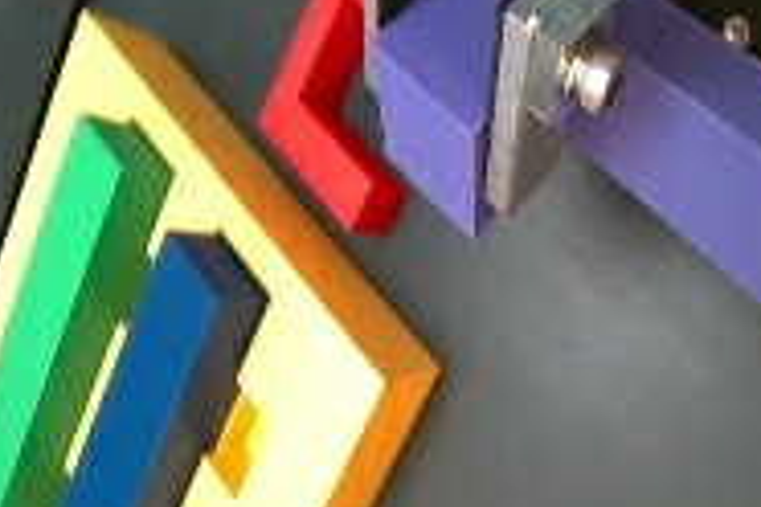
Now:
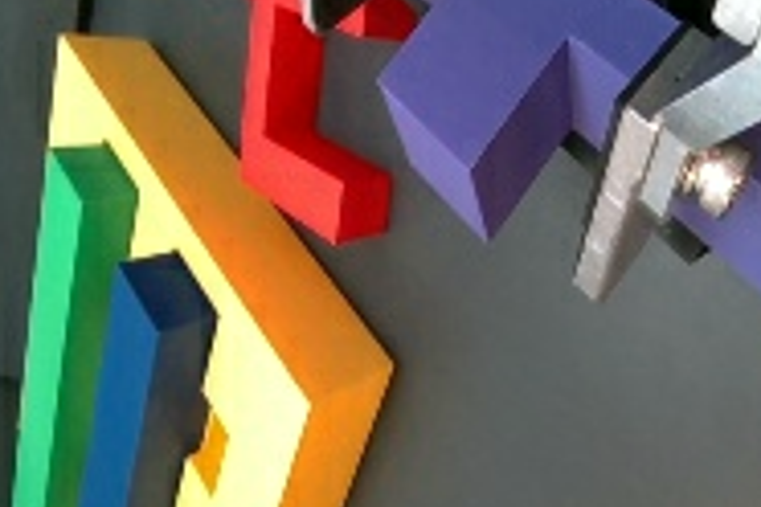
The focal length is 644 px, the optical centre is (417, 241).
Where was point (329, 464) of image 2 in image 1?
[373, 462]
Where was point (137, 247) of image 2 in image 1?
[167, 227]
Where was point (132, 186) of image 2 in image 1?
[164, 164]
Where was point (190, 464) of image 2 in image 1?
[206, 464]
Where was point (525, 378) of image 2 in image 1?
[587, 373]
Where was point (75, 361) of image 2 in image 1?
[70, 350]
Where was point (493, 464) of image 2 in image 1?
[546, 461]
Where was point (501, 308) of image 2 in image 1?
[563, 307]
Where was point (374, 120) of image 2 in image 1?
hidden
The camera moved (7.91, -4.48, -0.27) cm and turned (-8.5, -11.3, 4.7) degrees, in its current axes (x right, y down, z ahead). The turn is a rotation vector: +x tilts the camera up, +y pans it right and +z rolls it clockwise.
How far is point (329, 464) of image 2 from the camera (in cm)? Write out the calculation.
Same point in image 1: (373, 462)
Lens distortion: small, but non-square pixels can throw off triangulation
Depth ≈ 28.2 cm
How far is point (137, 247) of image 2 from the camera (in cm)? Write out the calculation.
Same point in image 1: (167, 227)
Lens distortion: small
Corrected for the turn = (167, 227) rotated by (8.5, 11.3, -4.7) degrees = (298, 148)
Parallax in x = 298 - 137 = 161 px
Pixels from centre = 298 - 417 = -119 px
Depth = (focal length · move right - pixels from centre · move ahead) / parallax = (644 · 7.91 - (-119) · (-0.27)) / 161 = (5094.04 - 32.13) / 161 = 5061.91 / 161 = 31.4 cm
